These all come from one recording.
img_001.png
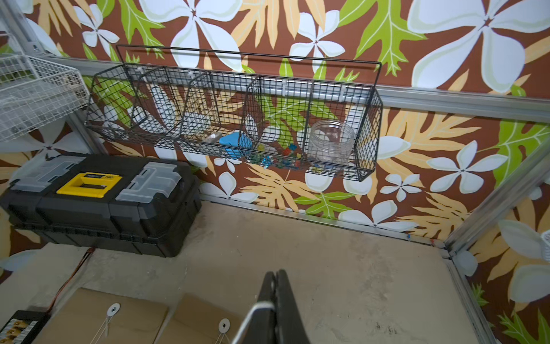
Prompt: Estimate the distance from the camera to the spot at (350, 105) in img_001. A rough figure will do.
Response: around 416 millimetres

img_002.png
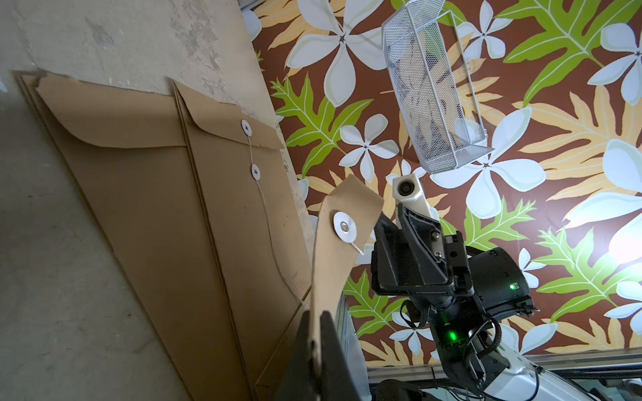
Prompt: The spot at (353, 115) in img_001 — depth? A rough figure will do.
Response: around 424 millimetres

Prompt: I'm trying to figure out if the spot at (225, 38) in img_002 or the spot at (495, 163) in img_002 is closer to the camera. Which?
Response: the spot at (225, 38) in img_002

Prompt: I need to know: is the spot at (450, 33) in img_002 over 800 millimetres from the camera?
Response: no

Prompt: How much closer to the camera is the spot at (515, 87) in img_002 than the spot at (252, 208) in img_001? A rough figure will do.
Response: 202 millimetres

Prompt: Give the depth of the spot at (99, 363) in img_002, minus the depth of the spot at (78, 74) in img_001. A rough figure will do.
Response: -341 millimetres

